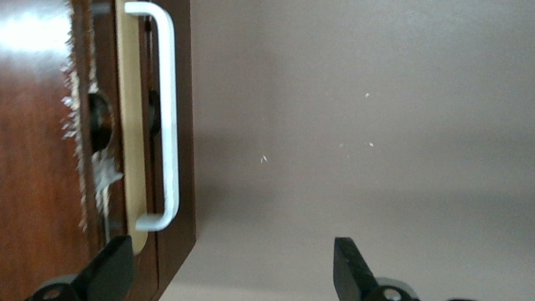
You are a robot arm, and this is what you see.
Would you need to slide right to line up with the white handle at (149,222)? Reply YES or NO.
NO

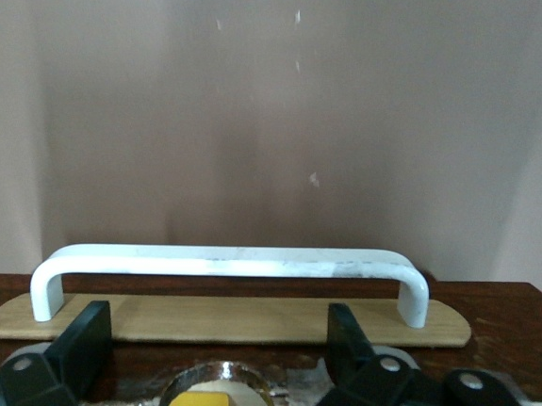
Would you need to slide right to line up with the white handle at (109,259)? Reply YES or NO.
NO

